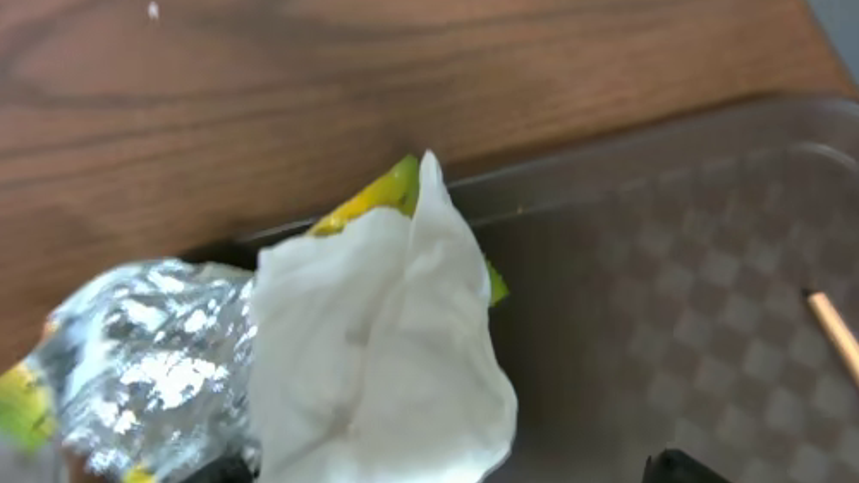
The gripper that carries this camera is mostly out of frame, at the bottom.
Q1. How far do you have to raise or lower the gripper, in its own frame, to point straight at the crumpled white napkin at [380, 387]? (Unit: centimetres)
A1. In the tool frame, the vertical correction needed to align with the crumpled white napkin at [380, 387] is 2.1 cm down.

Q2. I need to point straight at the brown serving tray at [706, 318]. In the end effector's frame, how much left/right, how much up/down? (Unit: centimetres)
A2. The alignment correction needed for the brown serving tray at [706, 318] in the gripper's frame is 8.9 cm right and 2.3 cm down.

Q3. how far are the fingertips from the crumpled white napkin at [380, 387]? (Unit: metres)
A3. The distance separating the crumpled white napkin at [380, 387] from the fingertips is 0.062 m.

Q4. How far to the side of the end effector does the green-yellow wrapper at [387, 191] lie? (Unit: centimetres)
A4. Measured left/right from the fingertips, the green-yellow wrapper at [387, 191] sits 1.9 cm left.

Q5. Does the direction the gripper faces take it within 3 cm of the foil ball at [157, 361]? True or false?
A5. False

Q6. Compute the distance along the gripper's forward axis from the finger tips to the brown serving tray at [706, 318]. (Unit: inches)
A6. Measured along the approach axis, the fingertips are short of the brown serving tray at [706, 318] by 3.8 in.

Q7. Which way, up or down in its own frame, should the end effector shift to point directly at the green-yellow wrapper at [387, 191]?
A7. To aim directly at the green-yellow wrapper at [387, 191], the end effector must shift, in its own frame, up.

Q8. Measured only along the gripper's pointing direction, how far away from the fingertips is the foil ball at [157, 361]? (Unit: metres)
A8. Along the tool axis, the foil ball at [157, 361] sits beyond the tool tip by 0.036 m.

